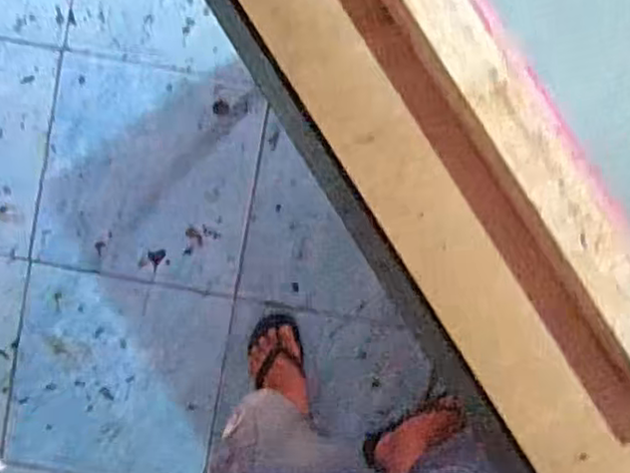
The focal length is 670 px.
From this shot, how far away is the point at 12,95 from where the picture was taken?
1244 millimetres

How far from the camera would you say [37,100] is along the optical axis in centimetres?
125.0

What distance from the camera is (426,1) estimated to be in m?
0.49

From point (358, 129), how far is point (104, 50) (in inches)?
34.72

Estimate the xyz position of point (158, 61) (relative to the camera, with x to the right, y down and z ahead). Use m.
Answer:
(-0.287, -0.315, 1.256)

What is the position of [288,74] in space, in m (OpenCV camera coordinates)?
(-0.022, -0.123, 0.535)

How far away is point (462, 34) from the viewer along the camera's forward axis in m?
0.49

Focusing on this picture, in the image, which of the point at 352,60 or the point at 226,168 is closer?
the point at 352,60

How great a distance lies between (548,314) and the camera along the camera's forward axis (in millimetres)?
538

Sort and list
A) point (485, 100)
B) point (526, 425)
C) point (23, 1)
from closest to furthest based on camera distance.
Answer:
1. point (485, 100)
2. point (526, 425)
3. point (23, 1)

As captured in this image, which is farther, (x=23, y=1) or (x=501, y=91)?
(x=23, y=1)

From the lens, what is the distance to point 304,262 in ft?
4.08

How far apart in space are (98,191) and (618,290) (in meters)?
1.00

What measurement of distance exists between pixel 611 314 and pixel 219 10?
376mm

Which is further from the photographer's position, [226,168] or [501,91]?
[226,168]

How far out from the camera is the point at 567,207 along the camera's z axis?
486 millimetres

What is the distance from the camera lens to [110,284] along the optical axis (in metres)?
1.27

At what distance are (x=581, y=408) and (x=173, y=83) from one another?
3.125 feet

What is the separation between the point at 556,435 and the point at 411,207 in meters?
0.22

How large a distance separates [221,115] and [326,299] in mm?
388

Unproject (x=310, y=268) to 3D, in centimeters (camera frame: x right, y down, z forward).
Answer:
(-1.1, 6.3, 124.5)

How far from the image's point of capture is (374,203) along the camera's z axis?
20.99 inches

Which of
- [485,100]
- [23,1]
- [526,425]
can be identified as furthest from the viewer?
[23,1]
